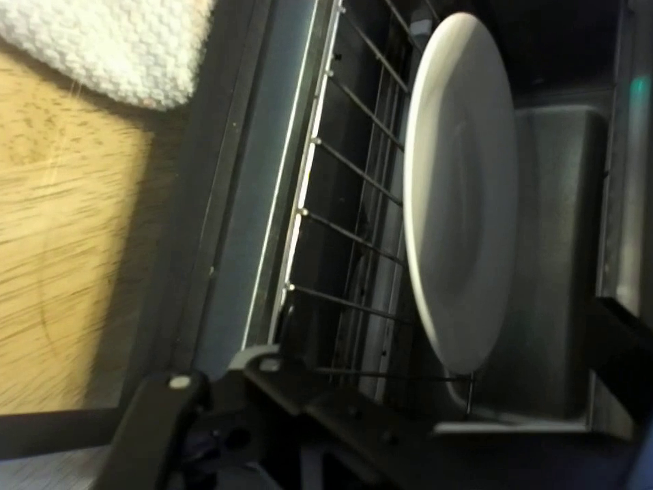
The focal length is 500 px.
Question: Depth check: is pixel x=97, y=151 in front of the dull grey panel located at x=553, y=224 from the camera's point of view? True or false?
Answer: true

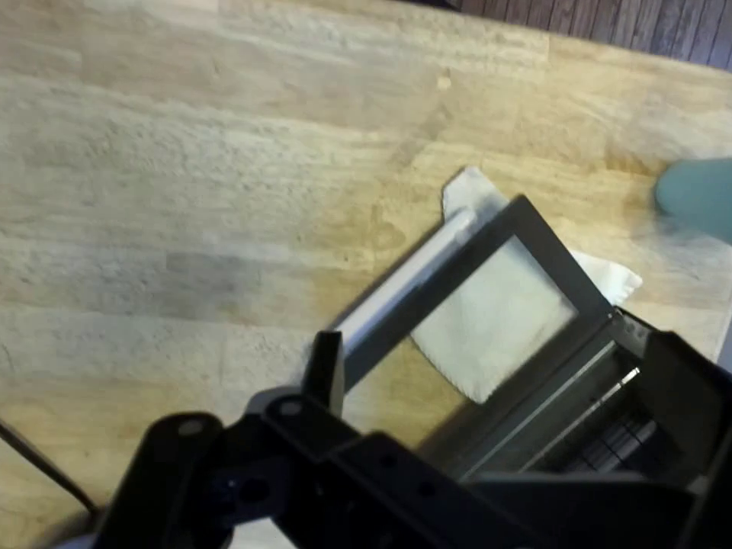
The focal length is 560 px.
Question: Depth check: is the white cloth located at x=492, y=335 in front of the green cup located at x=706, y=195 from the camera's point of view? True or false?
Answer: false

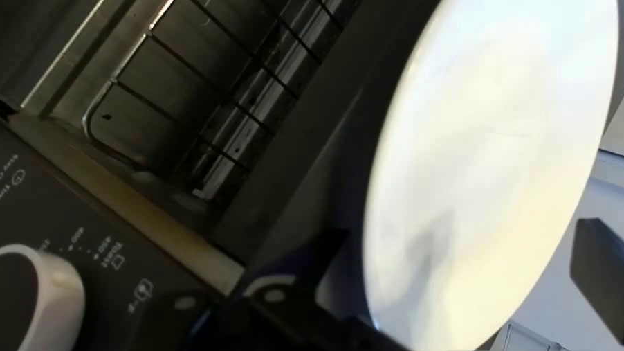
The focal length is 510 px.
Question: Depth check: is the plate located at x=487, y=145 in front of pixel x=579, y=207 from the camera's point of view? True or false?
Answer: true

